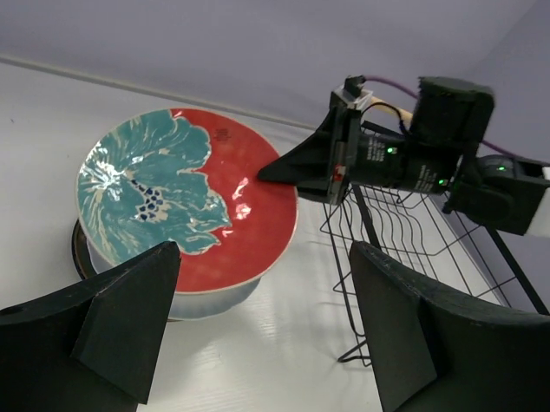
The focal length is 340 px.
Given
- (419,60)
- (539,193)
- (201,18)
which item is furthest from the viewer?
(419,60)

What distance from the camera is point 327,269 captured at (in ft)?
1.87

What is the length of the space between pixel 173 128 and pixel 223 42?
0.37m

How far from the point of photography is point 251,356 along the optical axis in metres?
0.41

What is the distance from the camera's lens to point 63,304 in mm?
78

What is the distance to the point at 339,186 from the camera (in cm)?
35.3

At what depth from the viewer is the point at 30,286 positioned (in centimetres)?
35.4

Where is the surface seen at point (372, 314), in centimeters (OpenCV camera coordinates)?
(3.4, 3.8, 11.7)

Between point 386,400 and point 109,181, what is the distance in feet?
0.94

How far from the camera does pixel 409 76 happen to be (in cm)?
84.8

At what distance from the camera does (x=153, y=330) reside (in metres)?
0.12

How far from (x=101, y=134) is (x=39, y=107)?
9.4cm

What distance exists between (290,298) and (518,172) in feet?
1.06

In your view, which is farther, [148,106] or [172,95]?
[172,95]

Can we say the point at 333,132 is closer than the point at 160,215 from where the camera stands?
No

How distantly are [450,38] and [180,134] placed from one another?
738mm

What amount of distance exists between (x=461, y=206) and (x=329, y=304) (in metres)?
0.27

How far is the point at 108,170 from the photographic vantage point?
0.31 meters

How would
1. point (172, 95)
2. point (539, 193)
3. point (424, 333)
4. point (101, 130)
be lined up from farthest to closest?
point (172, 95) > point (101, 130) > point (539, 193) > point (424, 333)

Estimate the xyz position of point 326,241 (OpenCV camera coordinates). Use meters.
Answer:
(0.094, 0.065, 0.616)

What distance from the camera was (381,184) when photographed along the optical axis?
37.0 centimetres

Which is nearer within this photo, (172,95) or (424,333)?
(424,333)

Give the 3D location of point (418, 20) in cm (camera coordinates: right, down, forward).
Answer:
(31.1, -40.1, 73.1)
